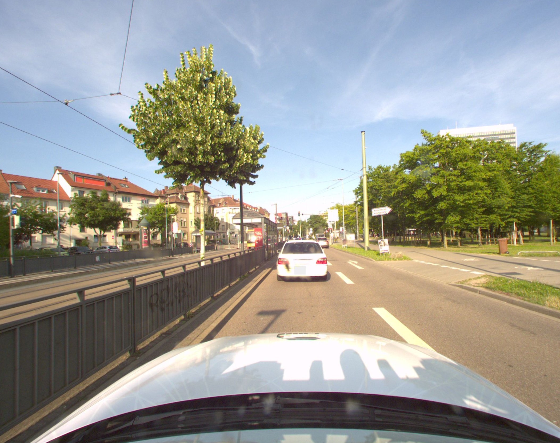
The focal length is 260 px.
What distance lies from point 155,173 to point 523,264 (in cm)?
1409

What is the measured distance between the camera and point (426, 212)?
2115 centimetres

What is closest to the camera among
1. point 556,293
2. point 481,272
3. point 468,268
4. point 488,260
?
point 556,293

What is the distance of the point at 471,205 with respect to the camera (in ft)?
63.7

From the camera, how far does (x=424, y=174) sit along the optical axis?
1983 centimetres

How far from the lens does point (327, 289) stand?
773cm

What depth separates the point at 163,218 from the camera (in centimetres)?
5664

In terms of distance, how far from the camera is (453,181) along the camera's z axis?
20556mm

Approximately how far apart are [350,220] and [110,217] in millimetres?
57684

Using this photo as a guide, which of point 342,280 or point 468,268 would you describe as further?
point 468,268

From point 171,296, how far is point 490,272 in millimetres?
10604

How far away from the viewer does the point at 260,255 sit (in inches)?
521

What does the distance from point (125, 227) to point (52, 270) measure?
50862mm

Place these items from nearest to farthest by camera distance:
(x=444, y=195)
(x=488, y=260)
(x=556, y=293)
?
(x=556, y=293), (x=488, y=260), (x=444, y=195)

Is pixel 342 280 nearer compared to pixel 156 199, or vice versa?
pixel 342 280

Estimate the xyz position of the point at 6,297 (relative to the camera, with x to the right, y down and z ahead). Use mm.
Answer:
(-9109, 2544, 9082)

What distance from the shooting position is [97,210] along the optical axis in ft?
147

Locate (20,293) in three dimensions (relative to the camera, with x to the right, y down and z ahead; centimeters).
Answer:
(-955, 262, 999)

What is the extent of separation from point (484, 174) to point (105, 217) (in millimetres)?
51691

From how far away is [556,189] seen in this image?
767 inches

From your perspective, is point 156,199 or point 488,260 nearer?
point 488,260

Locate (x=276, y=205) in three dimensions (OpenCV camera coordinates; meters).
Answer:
(-0.25, -1.48, 25.06)

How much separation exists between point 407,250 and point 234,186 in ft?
61.3
